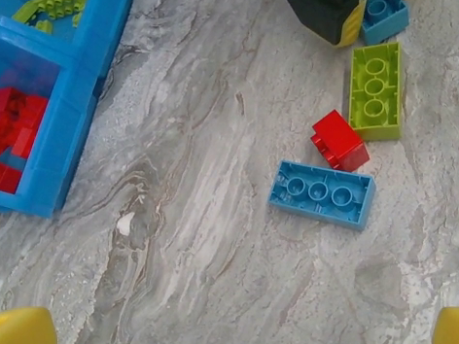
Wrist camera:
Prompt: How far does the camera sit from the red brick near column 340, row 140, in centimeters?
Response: 24.5

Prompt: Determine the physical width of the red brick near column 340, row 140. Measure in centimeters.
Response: 2.5

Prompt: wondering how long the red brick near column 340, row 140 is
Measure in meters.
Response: 0.041

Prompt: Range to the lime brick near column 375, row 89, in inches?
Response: 10.4

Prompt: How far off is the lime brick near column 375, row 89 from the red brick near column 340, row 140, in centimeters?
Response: 5.1

